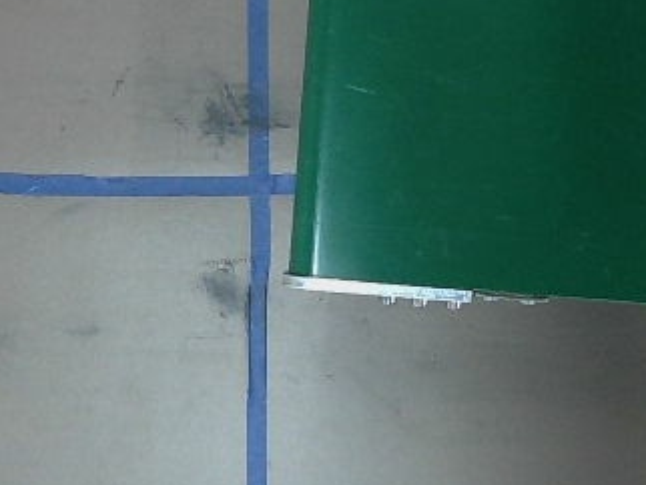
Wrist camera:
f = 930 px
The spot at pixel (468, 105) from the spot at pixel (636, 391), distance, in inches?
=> Approximately 7.2 in.
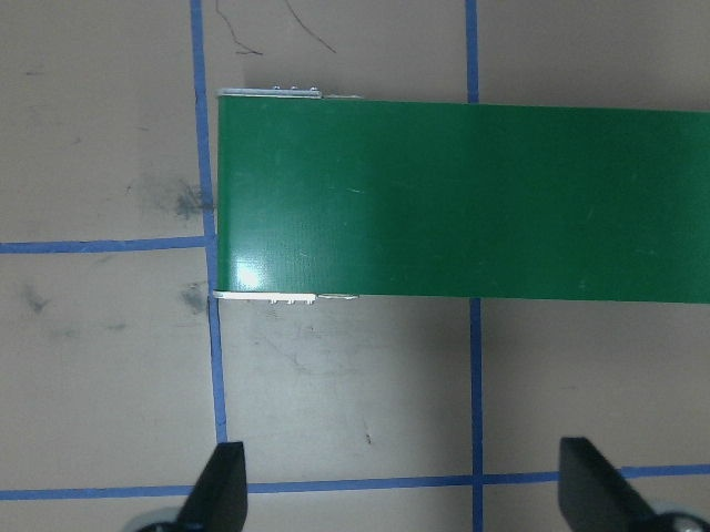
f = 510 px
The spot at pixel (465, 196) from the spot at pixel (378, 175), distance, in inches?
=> Approximately 2.7 in.
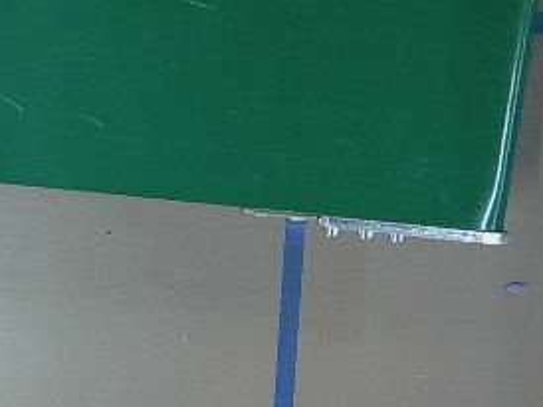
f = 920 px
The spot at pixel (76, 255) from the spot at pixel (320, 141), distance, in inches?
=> Approximately 5.7 in.
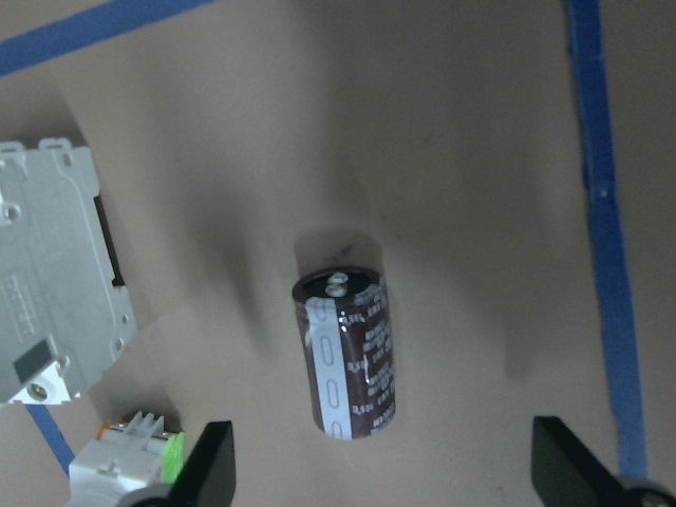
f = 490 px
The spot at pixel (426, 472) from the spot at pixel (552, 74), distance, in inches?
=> Approximately 6.2 in.
